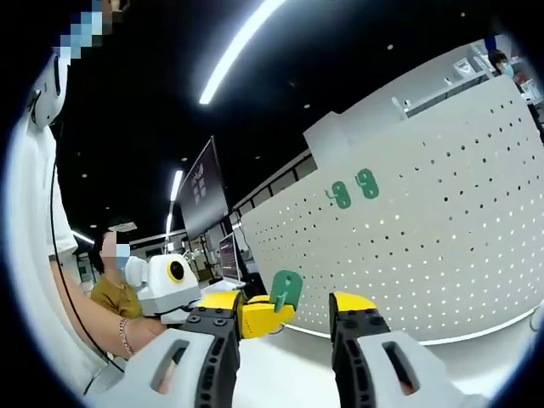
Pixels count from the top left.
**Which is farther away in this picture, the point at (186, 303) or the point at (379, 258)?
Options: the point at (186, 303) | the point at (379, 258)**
the point at (379, 258)

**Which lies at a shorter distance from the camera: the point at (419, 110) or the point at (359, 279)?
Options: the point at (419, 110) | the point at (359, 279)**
the point at (359, 279)

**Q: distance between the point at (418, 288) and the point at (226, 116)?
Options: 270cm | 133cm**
270cm

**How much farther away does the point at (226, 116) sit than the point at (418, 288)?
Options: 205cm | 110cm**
205cm

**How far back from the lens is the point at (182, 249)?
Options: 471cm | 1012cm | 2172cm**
471cm

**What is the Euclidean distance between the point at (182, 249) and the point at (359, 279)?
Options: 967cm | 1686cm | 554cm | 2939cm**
554cm

